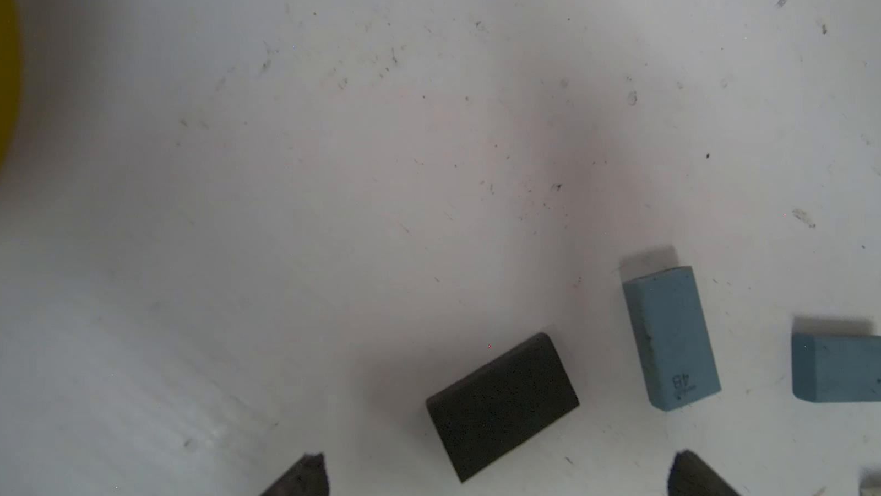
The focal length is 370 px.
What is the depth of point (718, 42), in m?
0.157
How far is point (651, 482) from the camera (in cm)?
13.6
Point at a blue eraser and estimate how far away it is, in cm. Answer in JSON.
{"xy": [662, 297], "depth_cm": 13.2}
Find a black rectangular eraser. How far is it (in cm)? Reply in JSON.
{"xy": [486, 414], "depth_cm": 11.6}
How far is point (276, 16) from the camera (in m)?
0.119
